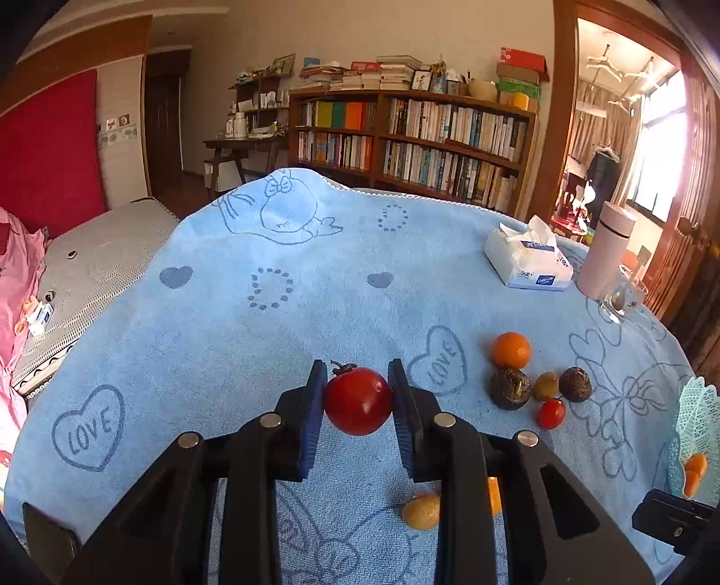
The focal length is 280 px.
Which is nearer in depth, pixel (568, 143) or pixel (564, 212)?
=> pixel (568, 143)
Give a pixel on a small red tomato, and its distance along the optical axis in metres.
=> (550, 413), 0.176 m
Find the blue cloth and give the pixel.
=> (270, 342)
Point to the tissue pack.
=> (529, 263)
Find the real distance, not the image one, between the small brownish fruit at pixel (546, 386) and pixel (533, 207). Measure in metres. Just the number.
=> 1.340
